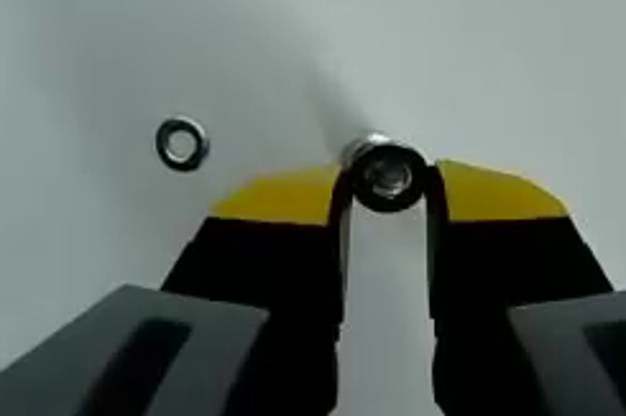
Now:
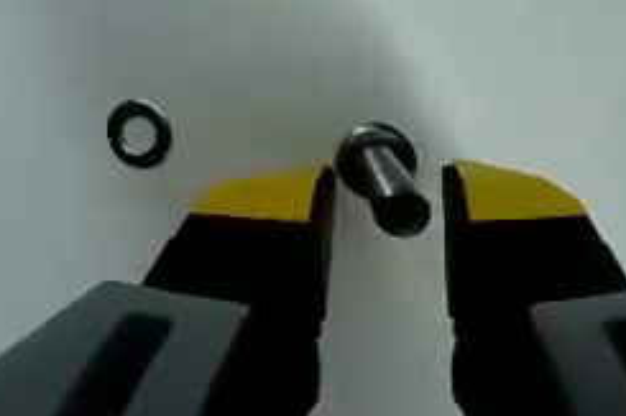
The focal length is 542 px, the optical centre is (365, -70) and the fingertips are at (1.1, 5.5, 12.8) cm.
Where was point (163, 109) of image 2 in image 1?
[199, 124]
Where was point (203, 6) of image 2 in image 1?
[228, 43]
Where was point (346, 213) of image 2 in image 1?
[359, 214]
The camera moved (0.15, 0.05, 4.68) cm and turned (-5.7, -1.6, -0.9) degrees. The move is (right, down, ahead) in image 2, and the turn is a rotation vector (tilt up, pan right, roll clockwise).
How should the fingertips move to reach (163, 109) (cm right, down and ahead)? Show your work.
Same point in image 1: (199, 124)
Lens distortion: noticeable, but triangulation still works here
With the camera's turn undone = (199, 124) rotated by (5.7, 1.6, 0.9) degrees = (218, 61)
Shift in x = 218 - 163 = 55 px
Pixels from centre = 218 - 365 = -147 px
Depth = (focal length * move right - pixels from centre * move ahead) / shift = (542 * 0.15 - (-147) * 4.68) / 55 = (81.3 - (-687.96)) / 55 = 769.26 / 55 = 14.0 cm
Right of the camera: about -5.7 cm
Down from the camera: about 5.1 cm
From the fingertips = (right, down, depth) - fingertips = (-5.7, 5.1, 14.0) - (1.1, 5.5, 12.8) = (-6.8, -0.4, 1.2) cm
Would the fingertips close on that exact spot? no
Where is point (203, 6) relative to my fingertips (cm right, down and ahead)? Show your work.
Same point in image 1: (228, 43)
Lens distortion: small
With the camera's turn undone = (228, 43) rotated by (5.7, 1.6, 0.9) degrees = (245, -15)
Shift in x = 245 - 203 = 42 px
Pixels from centre = 245 - 365 = -120 px
Depth = (focal length * move right - pixels from centre * move ahead) / shift = (542 * 0.15 - (-120) * 4.68) / 42 = (81.3 - (-561.6)) / 42 = 642.9 / 42 = 15.3 cm
Right of the camera: about -4.8 cm
Down from the camera: about 2.2 cm
From the fingertips = (right, down, depth) - fingertips = (-4.8, 2.2, 15.3) - (1.1, 5.5, 12.8) = (-5.9, -3.3, 2.5) cm
Would the fingertips close on that exact spot? no
